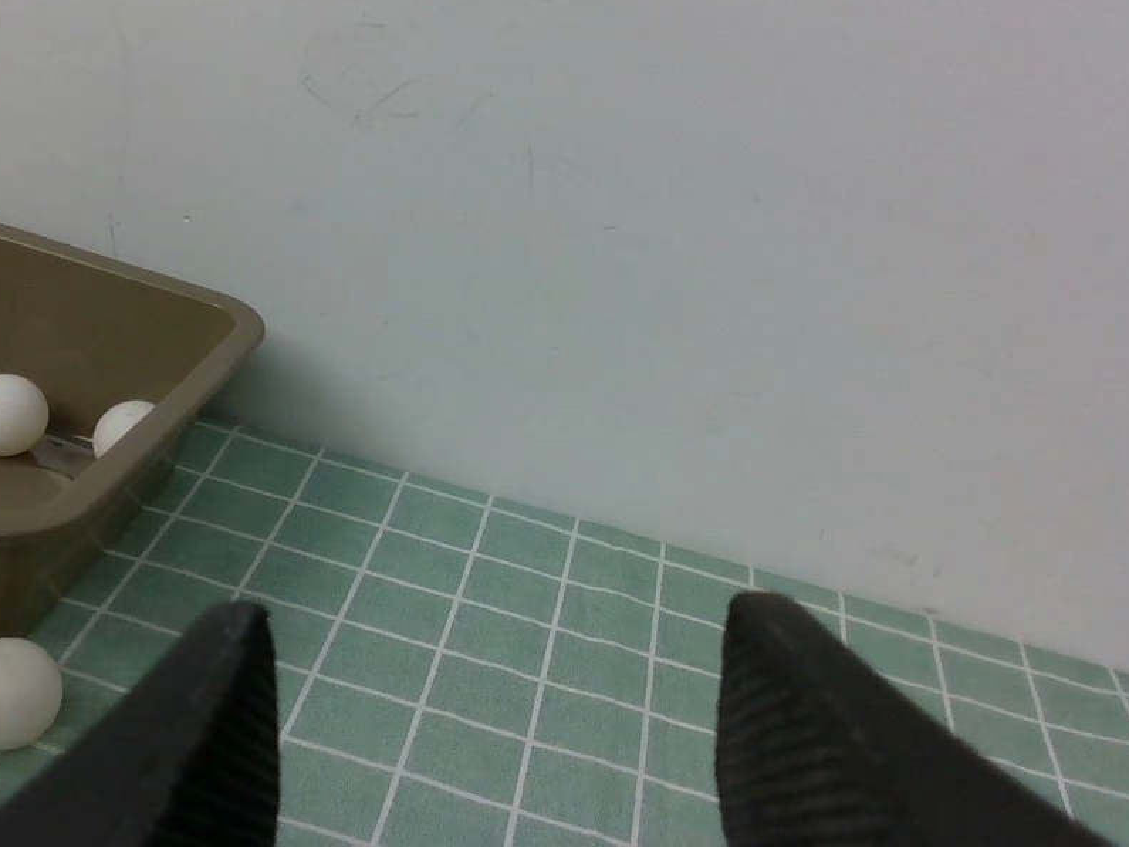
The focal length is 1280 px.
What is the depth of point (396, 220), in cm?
64.5
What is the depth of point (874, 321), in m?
0.621
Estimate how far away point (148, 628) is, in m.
0.553
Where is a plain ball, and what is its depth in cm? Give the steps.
Location: (7, 674)
Edges: (4, 638), (4, 749)
Size in the image = 749 − 638 = 111 px
Physical size ≈ 3.9 cm
Depth = focal length × physical size ÷ size in the image = 1280 × 3.9 ÷ 111 = 45.0 cm
